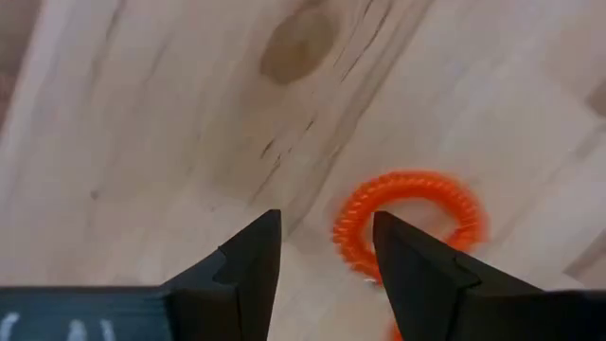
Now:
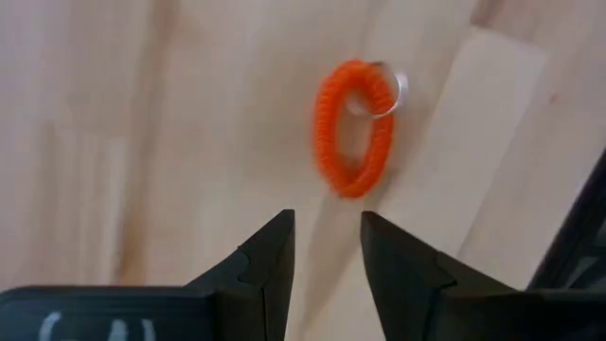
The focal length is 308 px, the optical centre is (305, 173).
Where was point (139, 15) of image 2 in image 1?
[252, 196]
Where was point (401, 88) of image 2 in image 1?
hidden
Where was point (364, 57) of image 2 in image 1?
hidden
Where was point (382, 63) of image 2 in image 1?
hidden
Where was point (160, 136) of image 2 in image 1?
hidden
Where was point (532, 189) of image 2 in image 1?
out of view
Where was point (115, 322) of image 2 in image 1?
on the gripper
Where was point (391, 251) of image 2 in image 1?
on the gripper
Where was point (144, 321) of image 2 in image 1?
on the gripper
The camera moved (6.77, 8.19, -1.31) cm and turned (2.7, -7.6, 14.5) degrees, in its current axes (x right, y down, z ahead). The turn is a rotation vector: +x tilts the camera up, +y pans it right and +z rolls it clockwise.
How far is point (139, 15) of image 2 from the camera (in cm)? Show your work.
Match in image 1: (252, 196)
Lens distortion: small
With the camera's turn undone = (252, 196) rotated by (-2.7, 7.6, -14.5) degrees = (302, 218)
Shift in y = 218 − 15 = 203 px
Pixels from centre = 218 − 173 = 45 px
Depth = (focal length × move down − pixels from centre × move ahead) / shift = (308 × 8.19 − 45 × (-1.31)) / 203 = (2522.52 − (-58.95)) / 203 = 2581.47 / 203 = 12.7 cm
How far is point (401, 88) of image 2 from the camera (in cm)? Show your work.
Match in image 1: hidden, so can't triangulate
Depth ≈ 14.2 cm
